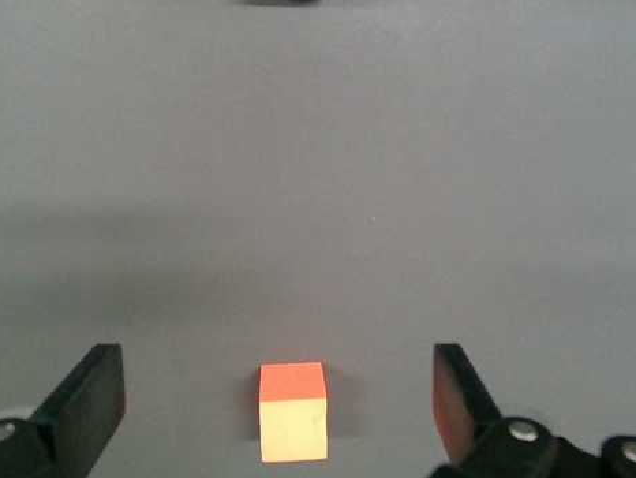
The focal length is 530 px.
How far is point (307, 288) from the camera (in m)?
0.513
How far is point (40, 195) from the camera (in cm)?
48.2
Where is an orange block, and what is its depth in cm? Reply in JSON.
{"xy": [291, 385], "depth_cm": 49.3}
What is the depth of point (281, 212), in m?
0.497
